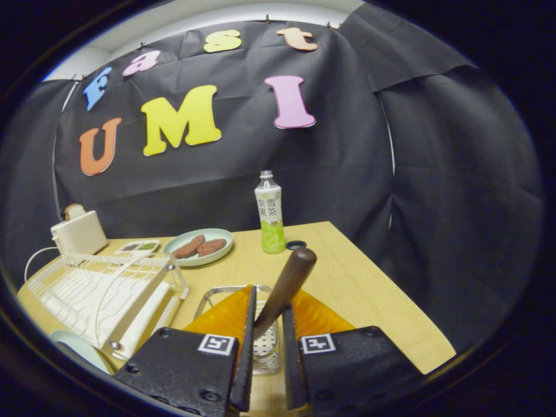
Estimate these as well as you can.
(1) Which one is closer up, point (127, 202) or point (175, 286)?
Solution: point (175, 286)
(2) How much extra depth does point (273, 189) have over point (171, 289)? Answer in metres. Number only.
Solution: 0.128
(3) Give me the depth of point (345, 169). Answer in metres. Number only.
Solution: 0.719
(4) How far is point (123, 154) from me, looking through this camera? Answer in metres. Number only.
Solution: 0.571
(5) How far into the scene is point (163, 149), counting from the camera? Answer in metres. Number only.
Solution: 0.613
(6) How much distance lies between point (171, 289) and point (127, 202), point to point? Answer in metres. Number only.
Solution: 0.610
